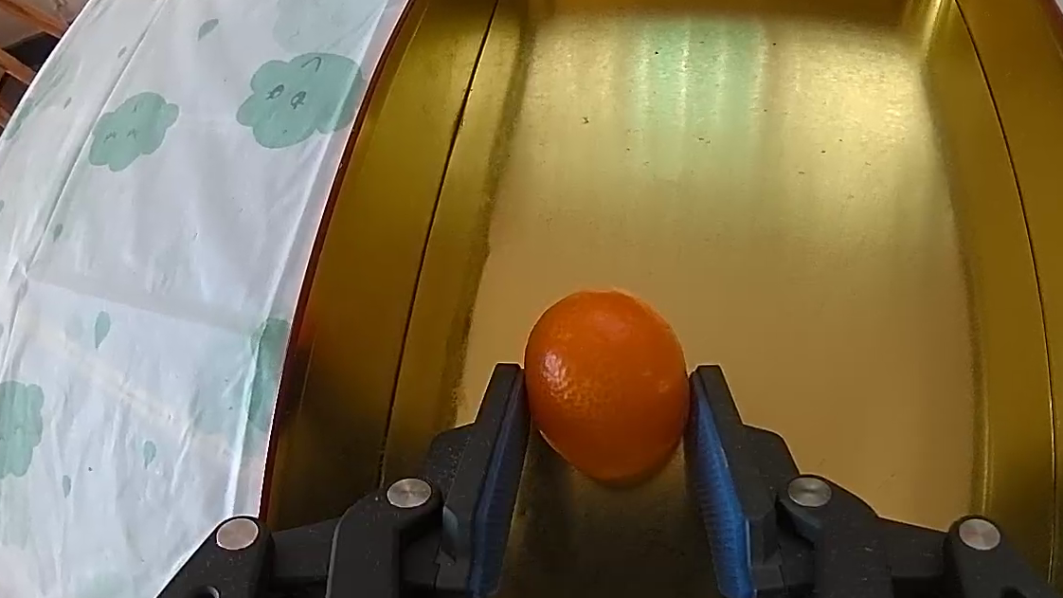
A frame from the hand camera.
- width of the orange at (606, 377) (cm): 3.2
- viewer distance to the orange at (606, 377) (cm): 10.6
